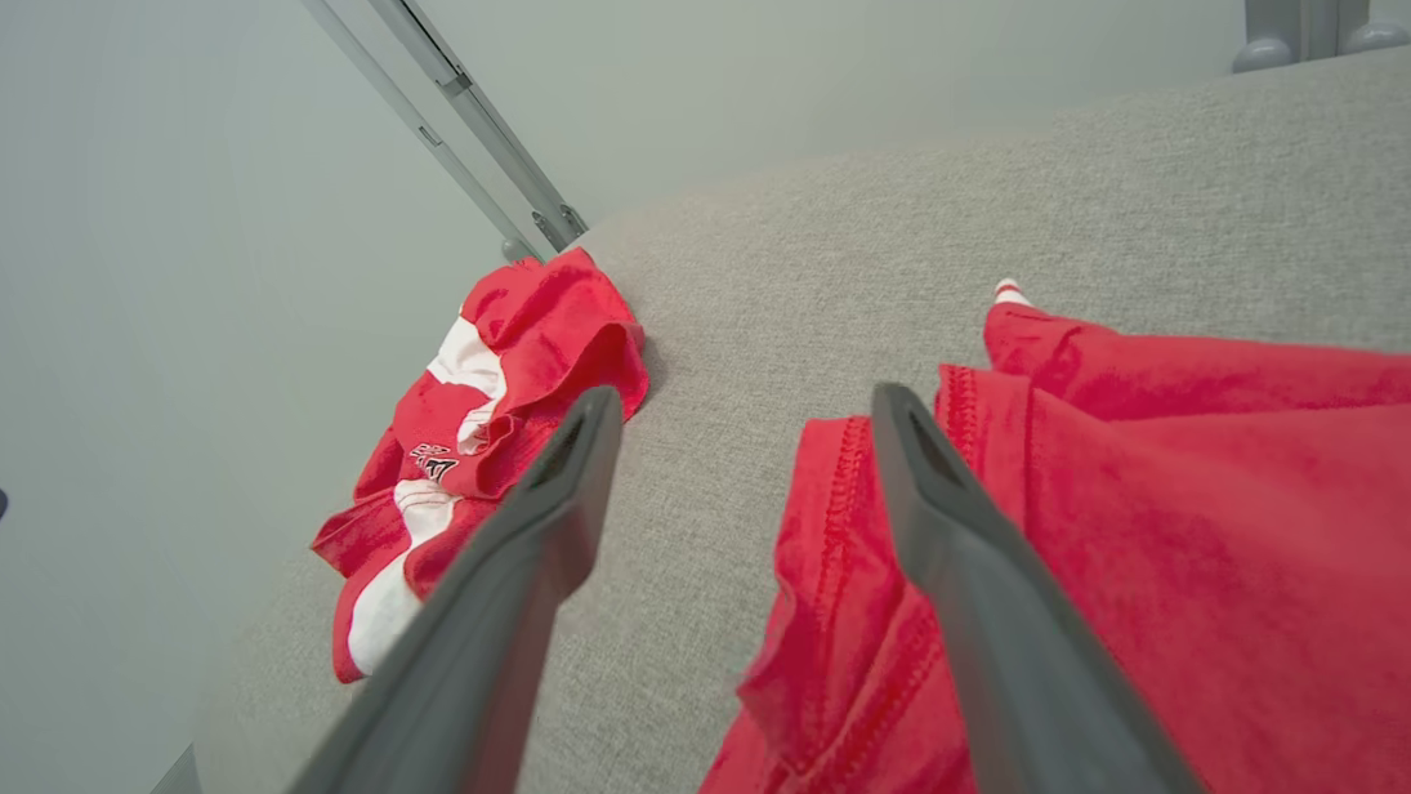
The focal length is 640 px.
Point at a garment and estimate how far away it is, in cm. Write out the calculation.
Pixel: (543, 340)
Opposite edges: (335, 566), (615, 288)
Span in the image = √((615 - 335)² + (566 - 288)²) = 395 px
Actual span ≈ 20.8 cm
Distance from the camera = focal length · actual span / span in the image = 640 · 20.8 / 395 = 33.7 cm
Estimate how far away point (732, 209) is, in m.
0.435
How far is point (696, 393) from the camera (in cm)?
28.7
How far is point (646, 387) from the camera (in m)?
0.301
